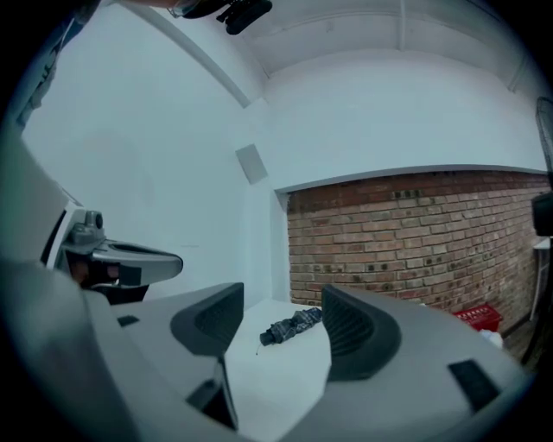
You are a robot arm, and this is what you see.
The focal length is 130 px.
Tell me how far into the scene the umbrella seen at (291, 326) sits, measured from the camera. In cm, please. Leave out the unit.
35.3
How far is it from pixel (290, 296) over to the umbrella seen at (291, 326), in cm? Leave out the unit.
50.3
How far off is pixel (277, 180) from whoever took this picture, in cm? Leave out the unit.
83.0
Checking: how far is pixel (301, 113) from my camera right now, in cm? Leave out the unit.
84.0
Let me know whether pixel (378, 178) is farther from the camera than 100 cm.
no
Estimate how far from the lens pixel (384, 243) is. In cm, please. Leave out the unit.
63.5
